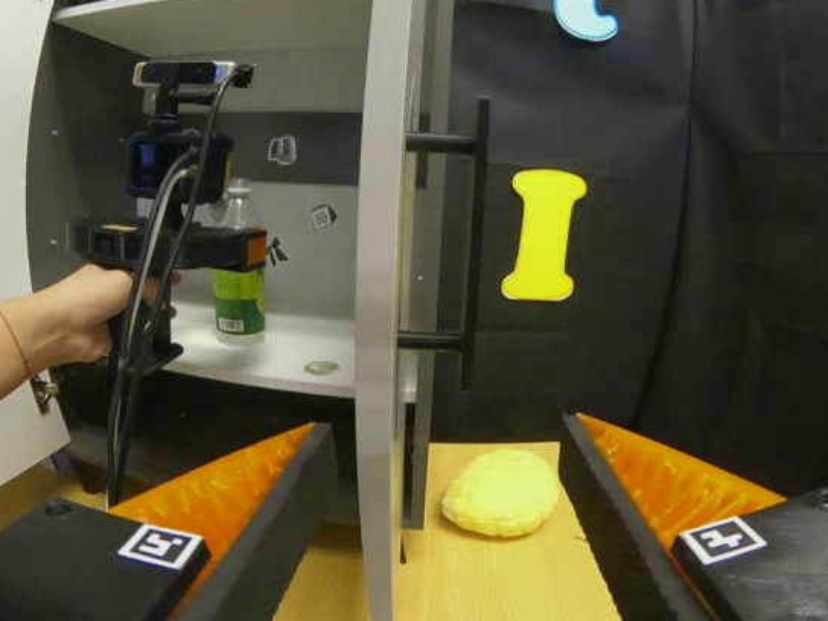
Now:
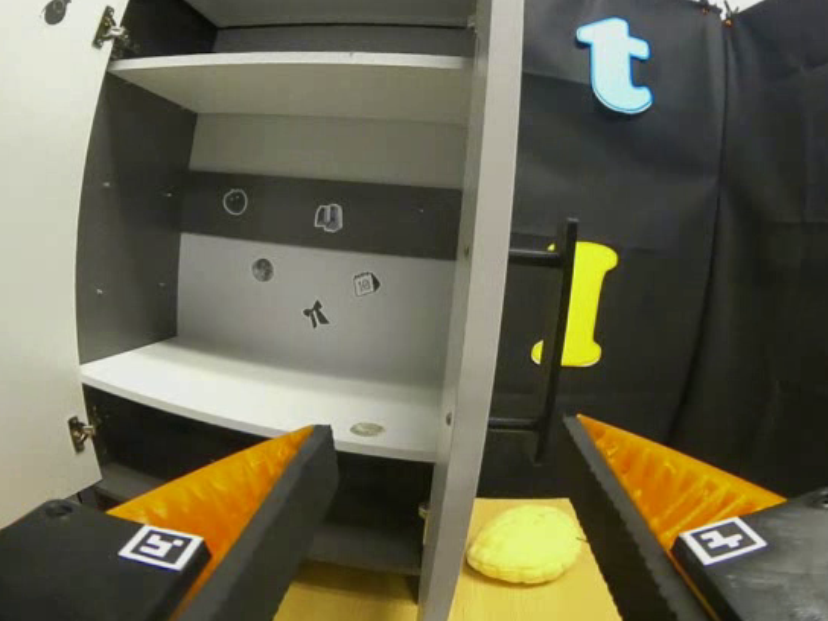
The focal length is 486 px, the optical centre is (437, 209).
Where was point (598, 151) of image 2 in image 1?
[564, 79]
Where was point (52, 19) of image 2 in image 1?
out of view
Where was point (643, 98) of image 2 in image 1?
[608, 26]
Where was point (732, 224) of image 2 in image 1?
[705, 156]
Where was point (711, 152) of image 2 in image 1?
[681, 81]
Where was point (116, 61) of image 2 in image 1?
[59, 10]
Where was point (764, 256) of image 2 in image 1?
[738, 188]
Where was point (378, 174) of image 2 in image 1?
[329, 106]
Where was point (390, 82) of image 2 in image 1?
[330, 7]
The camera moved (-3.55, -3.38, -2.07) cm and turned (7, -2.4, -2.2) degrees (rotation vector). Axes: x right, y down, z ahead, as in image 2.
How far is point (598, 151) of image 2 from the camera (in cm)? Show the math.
Same point in image 1: (564, 79)
Lens distortion: too large to triangulate
Depth by eye: about 106.7 cm
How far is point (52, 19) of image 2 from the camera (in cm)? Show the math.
Same point in image 1: out of view, so can't triangulate
Depth by eye: about 35.9 cm
